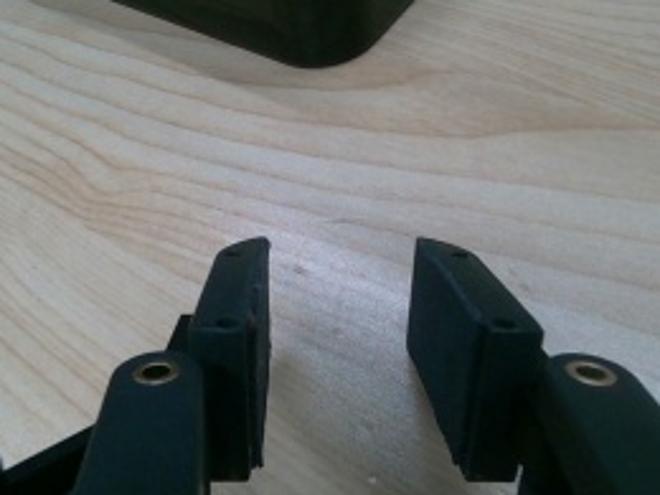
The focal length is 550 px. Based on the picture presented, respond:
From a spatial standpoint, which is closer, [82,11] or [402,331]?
[402,331]

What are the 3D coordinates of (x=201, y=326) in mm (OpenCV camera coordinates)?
(-16, 10, 70)

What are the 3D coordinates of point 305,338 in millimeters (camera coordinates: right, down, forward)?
(-5, 19, 115)

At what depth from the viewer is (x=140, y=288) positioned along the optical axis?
0.126 m

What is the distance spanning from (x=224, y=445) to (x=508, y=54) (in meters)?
0.128

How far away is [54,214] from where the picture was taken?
0.141 meters

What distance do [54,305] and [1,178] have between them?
0.050 meters

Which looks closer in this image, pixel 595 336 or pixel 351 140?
pixel 595 336

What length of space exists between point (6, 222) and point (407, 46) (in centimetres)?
12.0

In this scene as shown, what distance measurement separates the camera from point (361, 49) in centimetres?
15.7

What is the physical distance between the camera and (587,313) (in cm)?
11.1

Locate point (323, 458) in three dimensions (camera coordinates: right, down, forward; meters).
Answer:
(-0.001, 0.039, 0.101)

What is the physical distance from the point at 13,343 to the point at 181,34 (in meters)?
0.109

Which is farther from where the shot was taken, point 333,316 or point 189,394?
point 333,316

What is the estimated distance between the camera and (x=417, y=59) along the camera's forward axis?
0.156 meters

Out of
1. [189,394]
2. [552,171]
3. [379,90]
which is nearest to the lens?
[189,394]

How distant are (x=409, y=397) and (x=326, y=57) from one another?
0.096 m

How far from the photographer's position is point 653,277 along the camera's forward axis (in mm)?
114

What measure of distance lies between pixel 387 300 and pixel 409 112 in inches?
2.15

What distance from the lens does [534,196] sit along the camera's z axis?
0.127 metres

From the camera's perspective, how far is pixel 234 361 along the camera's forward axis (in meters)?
0.069

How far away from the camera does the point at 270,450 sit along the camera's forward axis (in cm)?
10.3

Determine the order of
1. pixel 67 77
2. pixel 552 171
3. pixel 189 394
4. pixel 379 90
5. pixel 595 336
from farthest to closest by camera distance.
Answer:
pixel 67 77, pixel 379 90, pixel 552 171, pixel 595 336, pixel 189 394
